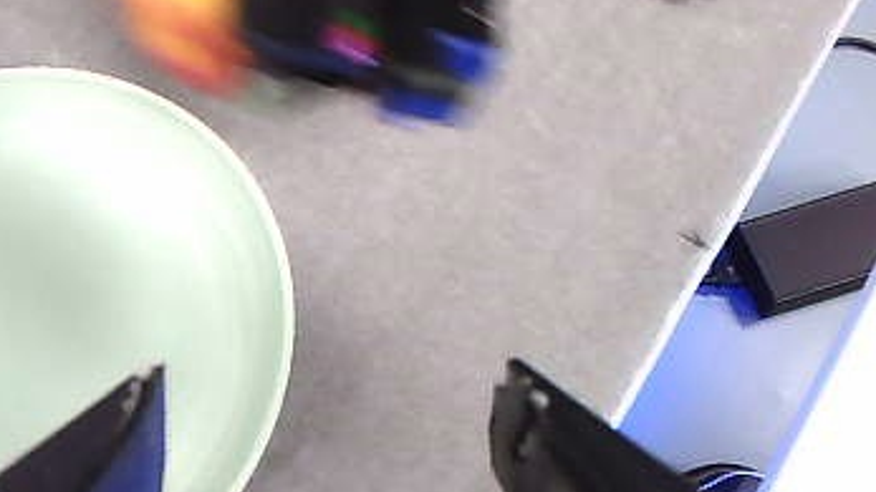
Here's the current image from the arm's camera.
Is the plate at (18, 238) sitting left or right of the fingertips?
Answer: left
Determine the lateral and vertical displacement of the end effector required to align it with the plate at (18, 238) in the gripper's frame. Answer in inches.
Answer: 4.6 to the left, 4.0 down
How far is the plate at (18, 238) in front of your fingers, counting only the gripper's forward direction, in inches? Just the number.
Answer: 10.9
